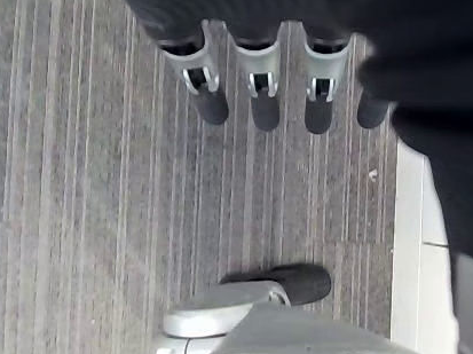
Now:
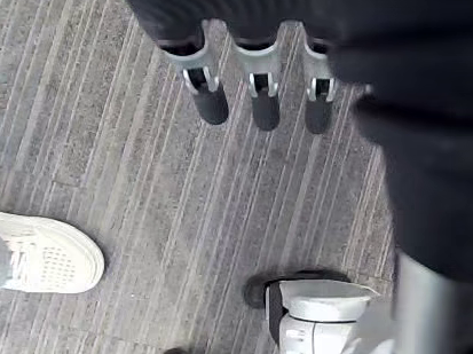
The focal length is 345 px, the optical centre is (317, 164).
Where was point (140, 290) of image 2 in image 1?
[99, 314]
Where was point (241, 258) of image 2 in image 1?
[200, 255]
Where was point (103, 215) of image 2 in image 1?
[37, 245]
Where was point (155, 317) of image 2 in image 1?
[123, 337]
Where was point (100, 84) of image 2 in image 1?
out of view
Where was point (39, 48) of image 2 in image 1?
out of view
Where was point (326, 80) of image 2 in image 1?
on the gripper
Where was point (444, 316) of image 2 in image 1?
moved
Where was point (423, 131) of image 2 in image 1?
on the gripper
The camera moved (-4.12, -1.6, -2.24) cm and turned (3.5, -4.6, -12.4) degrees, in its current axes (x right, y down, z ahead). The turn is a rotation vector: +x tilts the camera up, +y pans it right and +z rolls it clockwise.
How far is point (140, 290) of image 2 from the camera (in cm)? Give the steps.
Match in image 1: (99, 314)
Lens distortion: small
Corrected for the turn = (99, 314) rotated by (-3.5, 4.6, 12.4) degrees = (103, 285)
Shift in x = 103 - 140 = -37 px
Pixels from centre = 103 - 317 = -214 px
Depth = (focal length * move right - pixels from centre * move ahead) / shift = (345 * (-4.12) - (-214) * (-2.24)) / (-37) = (-1421.4 - 479.36) / (-37) = -1900.76 / (-37) = 51.4 cm
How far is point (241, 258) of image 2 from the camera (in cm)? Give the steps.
Match in image 1: (200, 255)
Lens distortion: small
Corrected for the turn = (200, 255) rotated by (-3.5, 4.6, 12.4) degrees = (210, 251)
Shift in x = 210 - 241 = -31 px
Pixels from centre = 210 - 317 = -107 px
Depth = (focal length * move right - pixels from centre * move ahead) / shift = (345 * (-4.12) - (-107) * (-2.24)) / (-31) = (-1421.4 - 239.68) / (-31) = -1661.08 / (-31) = 53.6 cm
